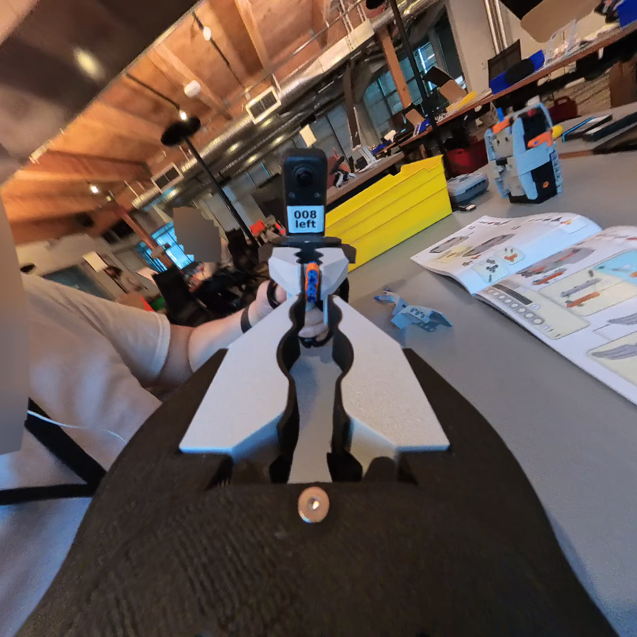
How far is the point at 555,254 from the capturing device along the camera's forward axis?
24.9 centimetres

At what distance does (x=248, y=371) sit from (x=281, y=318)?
32 millimetres

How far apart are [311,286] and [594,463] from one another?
0.164 m

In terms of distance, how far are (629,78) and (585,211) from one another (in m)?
3.521

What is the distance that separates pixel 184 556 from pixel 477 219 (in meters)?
0.493

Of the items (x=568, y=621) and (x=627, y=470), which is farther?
(x=627, y=470)

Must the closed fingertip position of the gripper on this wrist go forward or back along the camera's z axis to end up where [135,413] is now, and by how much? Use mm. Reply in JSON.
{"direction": "forward", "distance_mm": 150}

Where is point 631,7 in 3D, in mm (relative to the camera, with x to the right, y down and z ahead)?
(1538, -1531, 1314)

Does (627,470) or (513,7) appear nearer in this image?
(627,470)

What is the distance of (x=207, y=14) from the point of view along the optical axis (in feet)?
11.971

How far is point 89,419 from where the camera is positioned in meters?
0.264

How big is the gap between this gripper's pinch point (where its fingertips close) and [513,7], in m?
2.773

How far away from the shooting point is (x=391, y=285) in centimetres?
39.7

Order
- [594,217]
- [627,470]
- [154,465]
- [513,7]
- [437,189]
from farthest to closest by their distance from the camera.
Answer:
[513,7] > [437,189] > [594,217] > [627,470] > [154,465]

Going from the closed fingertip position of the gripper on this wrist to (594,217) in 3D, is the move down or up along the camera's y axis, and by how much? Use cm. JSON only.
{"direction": "up", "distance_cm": 9.0}

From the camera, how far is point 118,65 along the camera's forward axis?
216.4 centimetres

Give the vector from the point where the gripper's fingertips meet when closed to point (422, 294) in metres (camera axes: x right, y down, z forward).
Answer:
(0.131, -0.017, 0.177)

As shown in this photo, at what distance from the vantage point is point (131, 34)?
2.078 m

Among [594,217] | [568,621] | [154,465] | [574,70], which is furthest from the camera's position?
[574,70]

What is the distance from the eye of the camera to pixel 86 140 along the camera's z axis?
4.392 metres

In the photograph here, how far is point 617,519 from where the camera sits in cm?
10.9

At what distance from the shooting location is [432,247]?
1.383 feet

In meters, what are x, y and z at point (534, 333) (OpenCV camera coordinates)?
(0.158, 0.011, 0.195)

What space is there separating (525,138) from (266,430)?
0.442m

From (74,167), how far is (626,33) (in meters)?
6.567

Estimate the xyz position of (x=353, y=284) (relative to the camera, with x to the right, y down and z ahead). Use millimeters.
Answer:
(63, -61, 480)

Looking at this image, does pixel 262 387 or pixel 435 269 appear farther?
pixel 435 269
